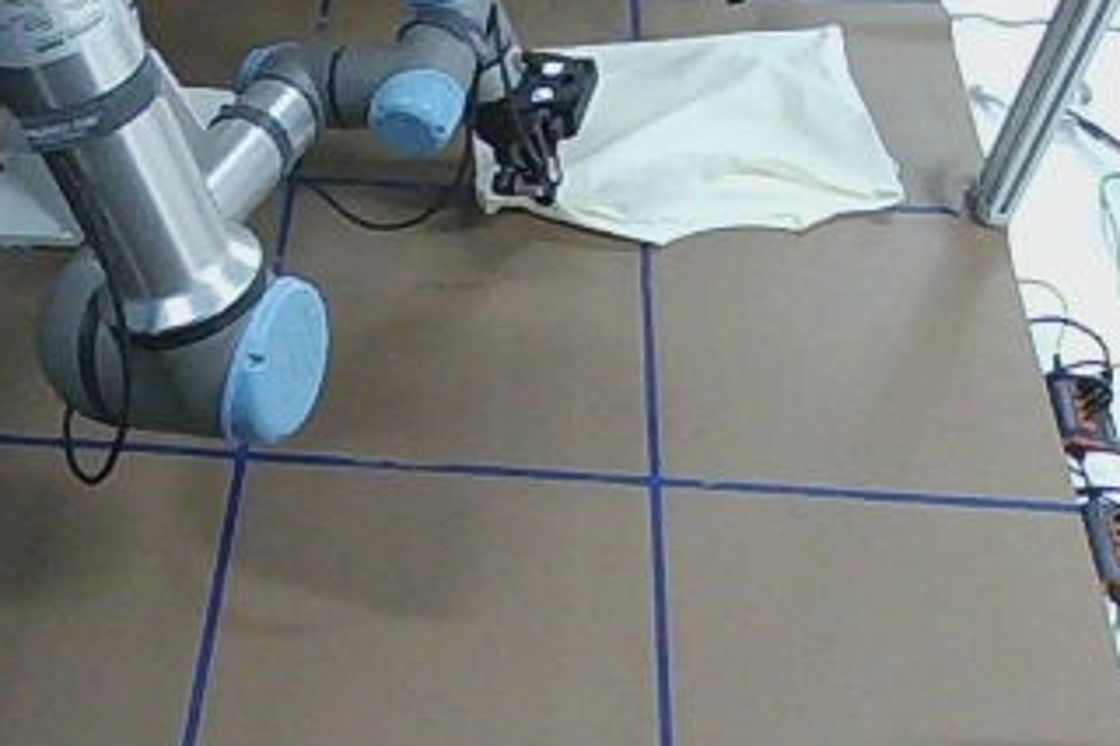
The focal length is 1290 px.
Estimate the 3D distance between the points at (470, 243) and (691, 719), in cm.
59.6
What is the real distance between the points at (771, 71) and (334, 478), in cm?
77.4
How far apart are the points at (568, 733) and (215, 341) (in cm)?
46.4
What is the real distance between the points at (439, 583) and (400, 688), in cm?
11.0
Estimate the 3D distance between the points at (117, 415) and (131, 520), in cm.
29.6
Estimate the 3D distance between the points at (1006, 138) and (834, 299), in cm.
24.7
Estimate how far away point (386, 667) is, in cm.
112.0
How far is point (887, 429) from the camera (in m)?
1.274
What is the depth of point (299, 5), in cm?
166.2
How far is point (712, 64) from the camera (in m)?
1.574
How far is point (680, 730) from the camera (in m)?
1.085
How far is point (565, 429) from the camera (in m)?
1.268
